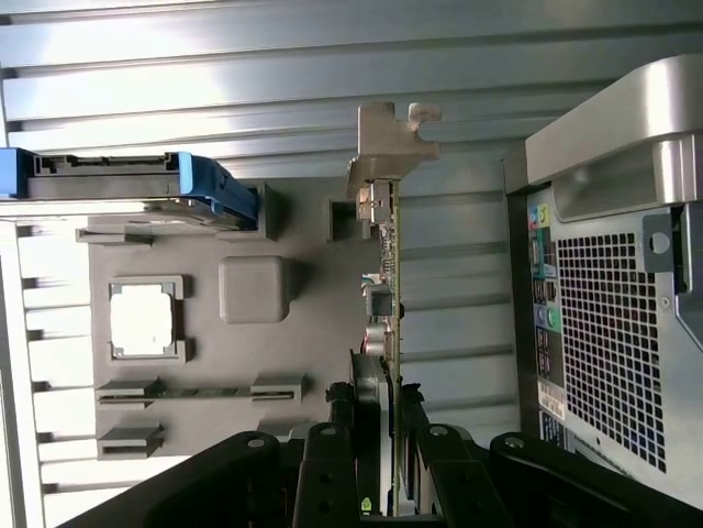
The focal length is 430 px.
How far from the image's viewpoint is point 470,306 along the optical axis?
333mm

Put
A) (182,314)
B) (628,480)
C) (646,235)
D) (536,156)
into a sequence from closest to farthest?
1. (628,480)
2. (646,235)
3. (536,156)
4. (182,314)

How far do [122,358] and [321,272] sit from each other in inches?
6.23

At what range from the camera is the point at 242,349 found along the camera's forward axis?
1.071 ft

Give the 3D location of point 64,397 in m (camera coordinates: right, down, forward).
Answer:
(-0.223, 0.100, 0.333)

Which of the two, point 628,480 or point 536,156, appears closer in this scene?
point 628,480

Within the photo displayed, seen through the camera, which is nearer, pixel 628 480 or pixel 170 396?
pixel 628 480

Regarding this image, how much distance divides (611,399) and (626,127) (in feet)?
0.475

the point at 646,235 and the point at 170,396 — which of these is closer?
the point at 646,235

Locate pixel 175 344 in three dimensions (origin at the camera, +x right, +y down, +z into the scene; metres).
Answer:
(-0.127, 0.055, 0.312)

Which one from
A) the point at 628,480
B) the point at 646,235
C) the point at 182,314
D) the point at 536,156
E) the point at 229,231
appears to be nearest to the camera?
the point at 628,480

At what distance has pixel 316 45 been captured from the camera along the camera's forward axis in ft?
1.082

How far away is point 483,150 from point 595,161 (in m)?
0.128

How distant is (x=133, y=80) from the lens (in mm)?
330

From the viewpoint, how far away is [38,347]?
0.333m

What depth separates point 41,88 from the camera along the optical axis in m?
0.330

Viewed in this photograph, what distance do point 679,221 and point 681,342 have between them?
0.051 meters

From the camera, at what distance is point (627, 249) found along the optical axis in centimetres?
20.8

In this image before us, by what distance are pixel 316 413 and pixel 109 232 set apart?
7.55 inches

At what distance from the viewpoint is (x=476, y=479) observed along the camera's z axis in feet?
0.275

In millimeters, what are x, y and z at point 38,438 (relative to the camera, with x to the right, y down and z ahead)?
(-244, 132, 335)

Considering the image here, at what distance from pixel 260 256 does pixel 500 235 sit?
0.212 meters

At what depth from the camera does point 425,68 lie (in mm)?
330
